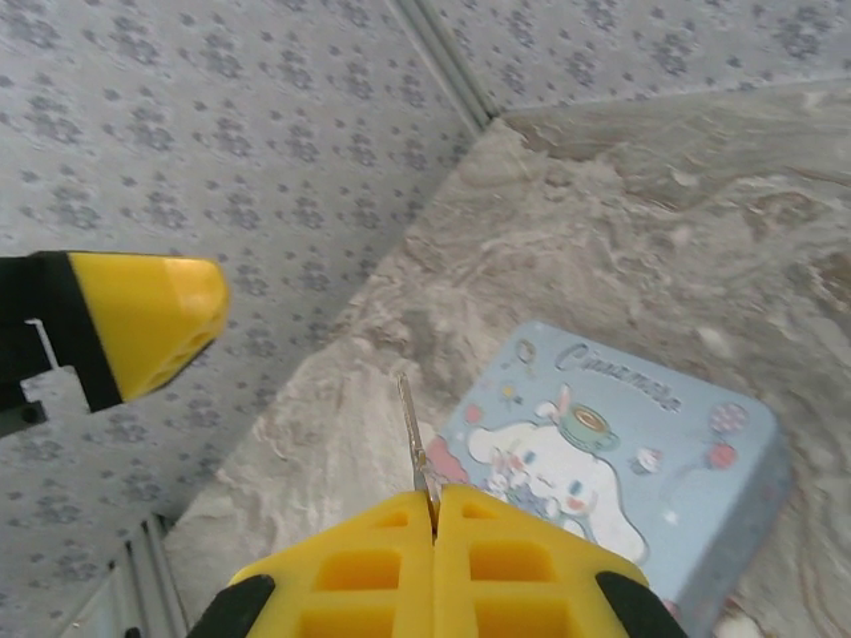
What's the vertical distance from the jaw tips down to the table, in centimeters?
Approximately 25.9 cm.

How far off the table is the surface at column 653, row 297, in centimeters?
Approximately 0.0 cm.

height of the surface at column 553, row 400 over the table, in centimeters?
Approximately 7.5 cm.

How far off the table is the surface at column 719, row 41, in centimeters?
Approximately 3.9 cm.

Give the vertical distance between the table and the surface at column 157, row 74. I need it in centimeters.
Approximately 32.0 cm.

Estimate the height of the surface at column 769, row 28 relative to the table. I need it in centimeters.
Approximately 4.4 cm.

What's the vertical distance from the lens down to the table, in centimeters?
Approximately 33.6 cm.

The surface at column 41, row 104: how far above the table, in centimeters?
Approximately 37.0 cm.

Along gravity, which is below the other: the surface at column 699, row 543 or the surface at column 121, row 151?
The surface at column 699, row 543.

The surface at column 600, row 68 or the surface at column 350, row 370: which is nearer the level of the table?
The surface at column 350, row 370.

